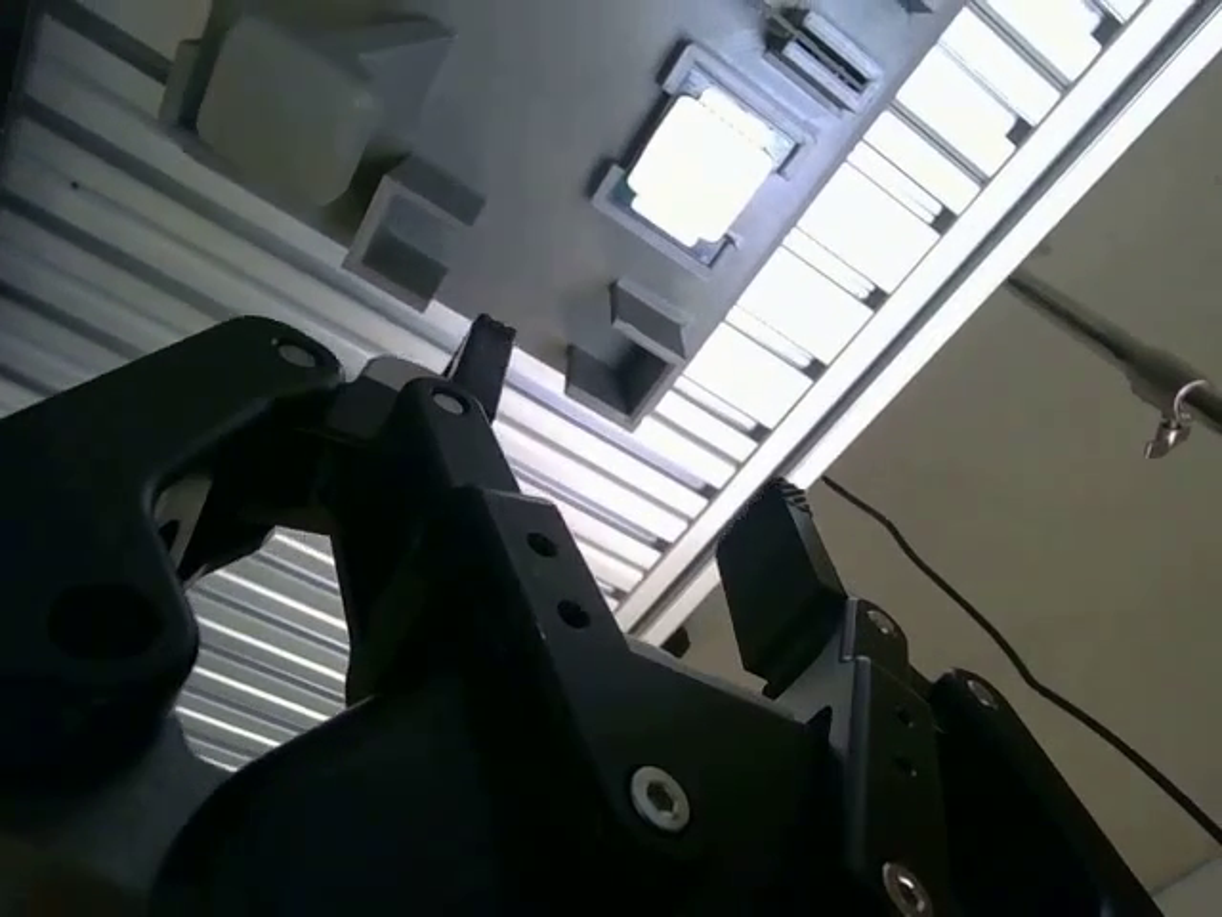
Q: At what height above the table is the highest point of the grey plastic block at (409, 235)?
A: 4.5 centimetres
